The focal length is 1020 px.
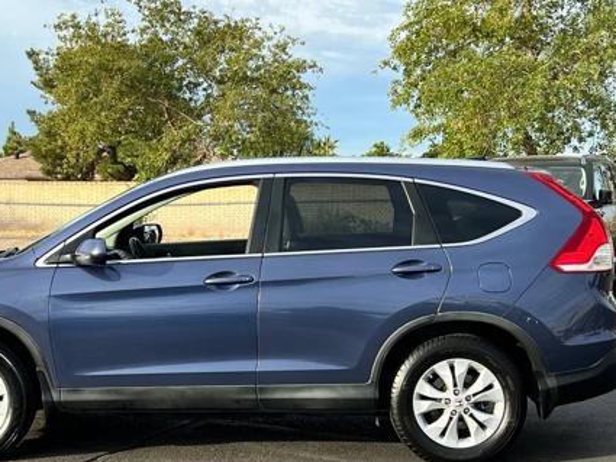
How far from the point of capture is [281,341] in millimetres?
5812

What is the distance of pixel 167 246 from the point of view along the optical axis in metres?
6.55

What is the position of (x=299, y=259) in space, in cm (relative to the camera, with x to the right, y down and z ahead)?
(-5, 17, 588)

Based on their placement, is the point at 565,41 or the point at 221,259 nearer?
the point at 221,259

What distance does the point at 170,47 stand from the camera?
1185 inches

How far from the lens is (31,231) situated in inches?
1533

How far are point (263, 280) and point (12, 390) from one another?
1.61 meters

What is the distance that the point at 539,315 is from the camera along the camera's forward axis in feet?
19.1

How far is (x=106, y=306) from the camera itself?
19.2 ft

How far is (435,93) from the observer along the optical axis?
18.4 metres

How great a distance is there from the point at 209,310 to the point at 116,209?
85 centimetres

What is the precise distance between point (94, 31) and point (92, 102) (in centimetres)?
268

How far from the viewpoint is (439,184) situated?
604cm

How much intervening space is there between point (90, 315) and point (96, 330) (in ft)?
0.32

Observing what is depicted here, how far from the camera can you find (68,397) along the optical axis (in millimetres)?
5887

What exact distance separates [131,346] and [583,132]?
45.6 feet

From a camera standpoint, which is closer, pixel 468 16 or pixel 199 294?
pixel 199 294

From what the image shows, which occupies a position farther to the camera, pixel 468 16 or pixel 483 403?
pixel 468 16

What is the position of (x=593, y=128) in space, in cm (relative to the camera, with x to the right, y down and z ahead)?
(498, -180, 1822)

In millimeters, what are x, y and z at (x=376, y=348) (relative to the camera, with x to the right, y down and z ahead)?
(385, 666, 5800)

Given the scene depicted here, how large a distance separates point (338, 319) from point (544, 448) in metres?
1.70
